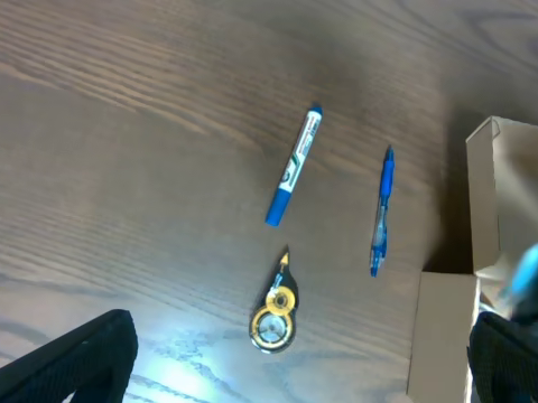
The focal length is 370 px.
### To get my fingers lined up with the blue marker, which way and how far do I move sideways, in millimetres? Count left as positive.
5

### To get my fingers lined up with the small yellow-and-black tape dispenser, which way and how far do I move sideways, in millimetres? Positive means left.
27

### To get my fingers lined up with the blue pen, which way and how far do I move sideways, in millimetres? Count left as positive.
-90

### What distance is the blue marker from the camera at, in millimetres?
386

### From the tips of the fingers, how far forward along the approach axis is the blue pen, in millimetres?
287

